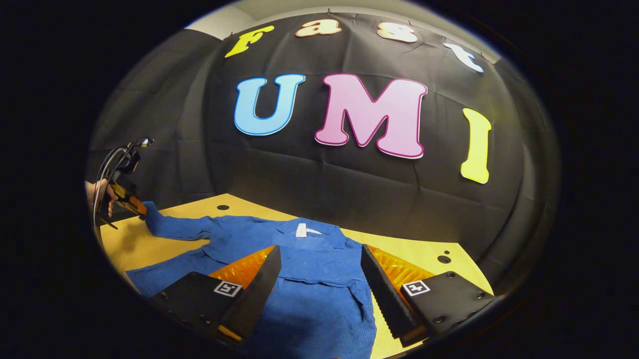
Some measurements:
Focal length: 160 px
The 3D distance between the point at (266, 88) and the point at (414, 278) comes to 28 in.
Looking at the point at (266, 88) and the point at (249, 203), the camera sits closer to the point at (266, 88).
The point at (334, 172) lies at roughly 21 in from the camera.
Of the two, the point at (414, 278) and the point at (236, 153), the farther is the point at (236, 153).
